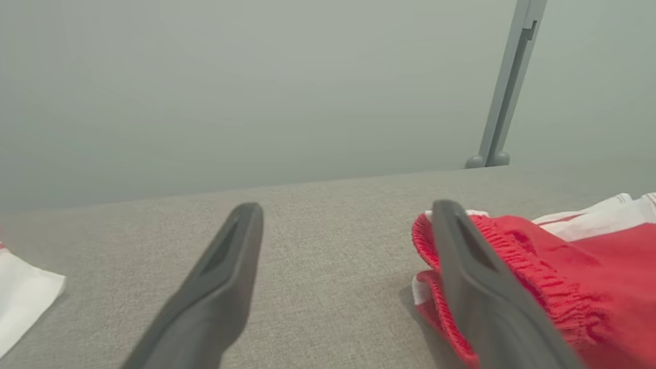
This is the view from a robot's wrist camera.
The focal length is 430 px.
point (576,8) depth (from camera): 29.6 inches
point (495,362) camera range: 2.7 inches
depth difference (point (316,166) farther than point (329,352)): 20.4 inches
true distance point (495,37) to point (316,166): 15.2 inches
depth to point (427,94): 29.4 inches
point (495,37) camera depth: 28.9 inches
